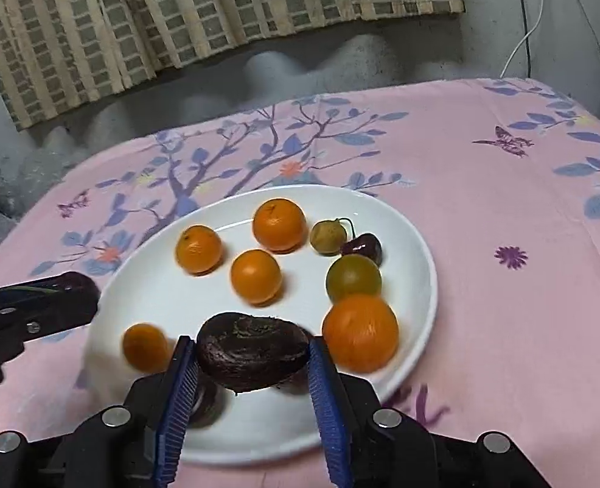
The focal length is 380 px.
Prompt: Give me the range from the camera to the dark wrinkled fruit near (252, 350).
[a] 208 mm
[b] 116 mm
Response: [b] 116 mm

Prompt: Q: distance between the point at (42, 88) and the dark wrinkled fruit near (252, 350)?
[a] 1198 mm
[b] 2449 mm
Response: [a] 1198 mm

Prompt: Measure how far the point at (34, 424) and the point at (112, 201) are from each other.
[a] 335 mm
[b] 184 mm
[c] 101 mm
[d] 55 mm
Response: [a] 335 mm

